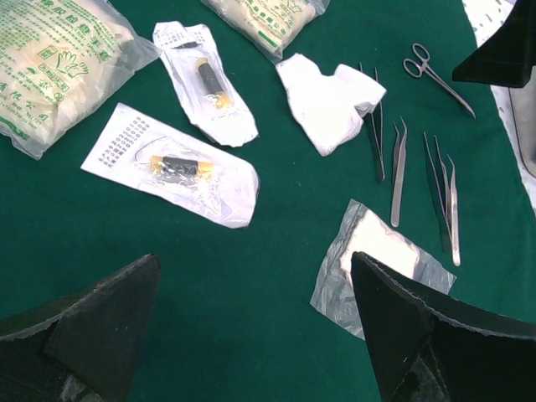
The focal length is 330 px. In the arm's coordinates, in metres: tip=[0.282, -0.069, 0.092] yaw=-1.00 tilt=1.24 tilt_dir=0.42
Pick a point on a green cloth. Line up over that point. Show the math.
Green cloth: pixel (237, 334)
Going straight down, the gripper lands at: (212, 279)
Gap right in the image ≈ 0.019 m
Gap up in the image ≈ -0.035 m
Image right, in the arm's axes = (cos(yaw), sin(yaw)) = (cos(-1.00), sin(-1.00)) = (0.540, -0.841)
Image up, in the arm's axes = (-sin(yaw), cos(yaw)) = (0.841, 0.540)
Move = gap right * image right + gap up * image up = 0.019 * (0.540, -0.841) + (-0.035) * (0.841, 0.540) = (-0.019, -0.035) m
Target = tip + move = (0.282, -0.069) + (-0.019, -0.035) = (0.263, -0.104) m
Distance to move = sqrt((-0.019)^2 + (-0.035)^2) = 0.040 m
Lined up before the move (within 0.02 m)? 0.040 >= 0.02, so no
